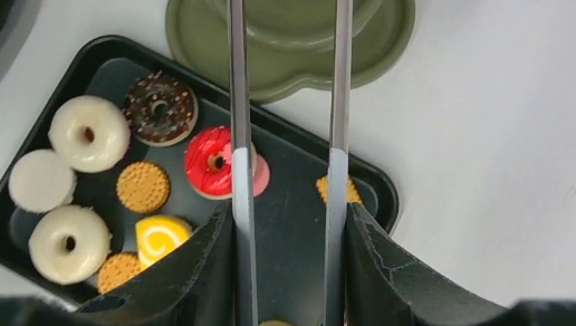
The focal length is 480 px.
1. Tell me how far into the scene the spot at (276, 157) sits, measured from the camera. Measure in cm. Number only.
47.8
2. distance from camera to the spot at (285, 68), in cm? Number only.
47.9
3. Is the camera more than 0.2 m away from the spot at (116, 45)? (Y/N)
Y.
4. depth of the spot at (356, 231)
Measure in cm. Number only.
11.6
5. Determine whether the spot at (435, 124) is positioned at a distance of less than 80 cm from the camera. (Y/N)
Y.
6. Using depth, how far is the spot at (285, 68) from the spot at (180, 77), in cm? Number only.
10.3
